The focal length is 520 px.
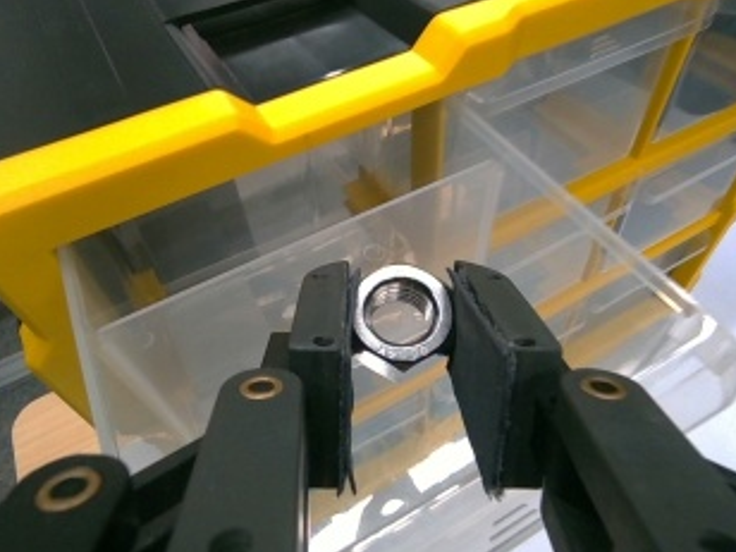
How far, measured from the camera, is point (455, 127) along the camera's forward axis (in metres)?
0.160

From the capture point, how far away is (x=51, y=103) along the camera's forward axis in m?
0.132

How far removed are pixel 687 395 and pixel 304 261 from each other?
8.4 cm

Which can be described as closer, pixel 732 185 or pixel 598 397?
pixel 598 397

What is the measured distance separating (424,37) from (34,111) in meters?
0.108

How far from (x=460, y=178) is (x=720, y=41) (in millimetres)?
177

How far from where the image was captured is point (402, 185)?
0.190 meters

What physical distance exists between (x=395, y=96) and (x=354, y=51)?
2.5 cm

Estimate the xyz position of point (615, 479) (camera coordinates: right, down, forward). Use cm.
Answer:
(2.7, 2.2, 5.7)

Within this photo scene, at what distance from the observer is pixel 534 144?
21.3 centimetres

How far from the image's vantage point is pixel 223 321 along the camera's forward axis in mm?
130

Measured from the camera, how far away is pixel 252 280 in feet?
0.415

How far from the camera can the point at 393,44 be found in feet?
0.519

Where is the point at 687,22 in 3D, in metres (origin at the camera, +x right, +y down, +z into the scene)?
(0.117, -0.093, 0.193)

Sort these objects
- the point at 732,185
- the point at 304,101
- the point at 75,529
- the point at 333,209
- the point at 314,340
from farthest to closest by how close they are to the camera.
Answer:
the point at 732,185, the point at 333,209, the point at 304,101, the point at 314,340, the point at 75,529

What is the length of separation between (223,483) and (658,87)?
0.246 meters

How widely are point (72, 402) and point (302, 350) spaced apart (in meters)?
0.116

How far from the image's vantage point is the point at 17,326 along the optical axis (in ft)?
4.275

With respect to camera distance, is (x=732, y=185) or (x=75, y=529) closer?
(x=75, y=529)

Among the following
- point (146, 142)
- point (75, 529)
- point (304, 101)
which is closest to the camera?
point (75, 529)

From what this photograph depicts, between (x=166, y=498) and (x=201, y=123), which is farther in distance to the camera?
(x=201, y=123)

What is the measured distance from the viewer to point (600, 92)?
0.693 feet

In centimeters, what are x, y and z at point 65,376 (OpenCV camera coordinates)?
(-8.8, 2.9, 14.7)
